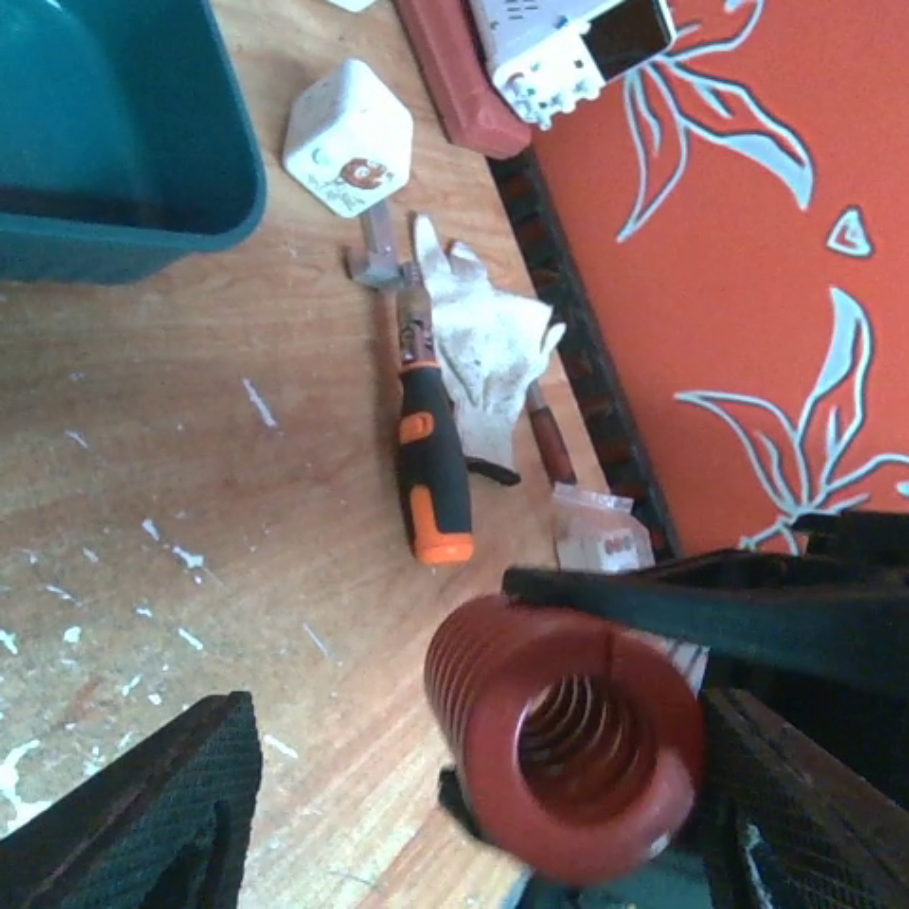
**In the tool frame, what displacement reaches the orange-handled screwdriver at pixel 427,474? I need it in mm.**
Left by 27 mm, down by 113 mm and forward by 299 mm

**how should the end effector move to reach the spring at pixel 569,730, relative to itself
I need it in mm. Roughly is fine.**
Right by 13 mm, down by 2 mm and forward by 1 mm

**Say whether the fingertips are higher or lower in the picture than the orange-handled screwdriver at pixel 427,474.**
Lower

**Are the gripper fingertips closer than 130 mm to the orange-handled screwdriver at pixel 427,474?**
No

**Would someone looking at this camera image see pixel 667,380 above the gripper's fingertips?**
Yes

